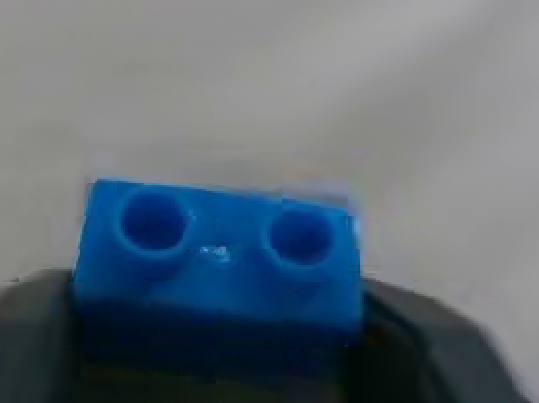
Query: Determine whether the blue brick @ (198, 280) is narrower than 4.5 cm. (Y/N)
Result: Y
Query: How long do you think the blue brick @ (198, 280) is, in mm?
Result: That's around 32 mm.
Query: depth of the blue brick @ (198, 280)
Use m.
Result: 0.091 m, roughly.
